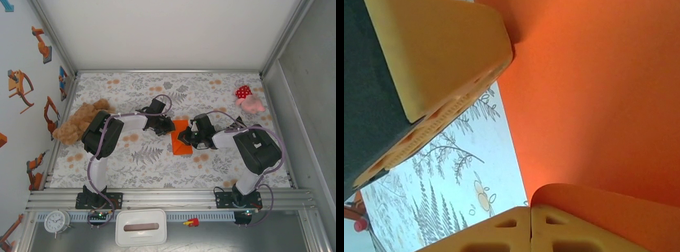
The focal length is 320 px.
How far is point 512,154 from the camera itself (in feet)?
0.424

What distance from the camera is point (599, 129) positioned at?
8.7cm

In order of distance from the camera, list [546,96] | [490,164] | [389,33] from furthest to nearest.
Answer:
[490,164], [546,96], [389,33]

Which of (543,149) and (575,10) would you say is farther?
(543,149)

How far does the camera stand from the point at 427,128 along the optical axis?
0.100 metres

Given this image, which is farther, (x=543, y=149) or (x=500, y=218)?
(x=543, y=149)

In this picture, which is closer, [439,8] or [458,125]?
[439,8]

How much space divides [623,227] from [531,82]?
5.2 cm

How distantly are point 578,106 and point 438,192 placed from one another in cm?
15.8

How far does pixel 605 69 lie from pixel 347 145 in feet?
0.211

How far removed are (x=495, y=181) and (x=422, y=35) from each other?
0.281ft

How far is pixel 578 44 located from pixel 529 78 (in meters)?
0.025

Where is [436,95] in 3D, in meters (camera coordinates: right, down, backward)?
(-0.018, -0.008, -0.080)

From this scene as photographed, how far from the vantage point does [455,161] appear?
0.181 metres

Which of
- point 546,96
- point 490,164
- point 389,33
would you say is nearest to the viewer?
point 389,33

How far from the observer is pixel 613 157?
0.282 feet

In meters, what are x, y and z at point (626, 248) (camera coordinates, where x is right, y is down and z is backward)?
(0.024, 0.026, -0.068)

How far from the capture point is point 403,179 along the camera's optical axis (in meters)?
0.300

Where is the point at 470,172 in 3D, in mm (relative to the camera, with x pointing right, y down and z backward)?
(-21, 23, -169)

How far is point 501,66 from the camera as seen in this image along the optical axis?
102 millimetres

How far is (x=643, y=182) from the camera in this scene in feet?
0.265

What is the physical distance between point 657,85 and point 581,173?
0.128ft

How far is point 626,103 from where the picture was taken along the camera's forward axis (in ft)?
0.253
